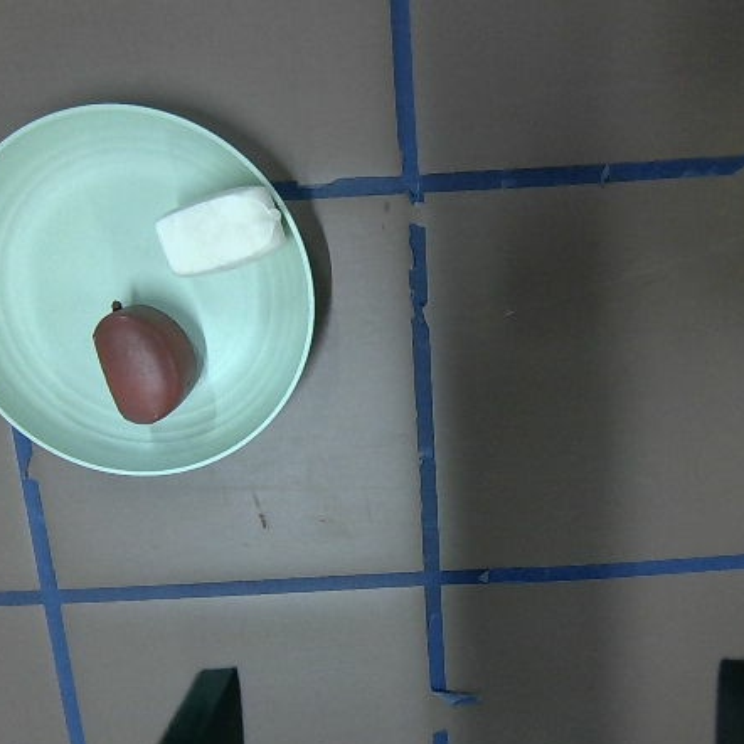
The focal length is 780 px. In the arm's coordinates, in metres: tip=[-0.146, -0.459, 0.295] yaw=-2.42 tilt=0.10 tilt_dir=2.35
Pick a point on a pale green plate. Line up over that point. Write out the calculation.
Pale green plate: pixel (51, 239)
Going straight down, the gripper lands at: (434, 394)
Offset right in the image ≈ -0.211 m
Offset up in the image ≈ 0.095 m
Image right, in the arm's axes = (cos(yaw), sin(yaw)) = (cos(-2.42), sin(-2.42)) = (-0.751, -0.661)
Image up, in the arm's axes = (-sin(yaw), cos(yaw)) = (0.661, -0.751)
Move = offset right · image right + offset up · image up = -0.211 · (-0.751, -0.661) + 0.095 · (0.661, -0.751) = (0.221, 0.068) m
New position = tip + move = (-0.146, -0.459) + (0.221, 0.068) = (0.075, -0.391) m
Distance to move = √(0.221² + 0.068²) = 0.231 m
Already lined up (within 0.02 m)? 0.231 ≥ 0.02, so no
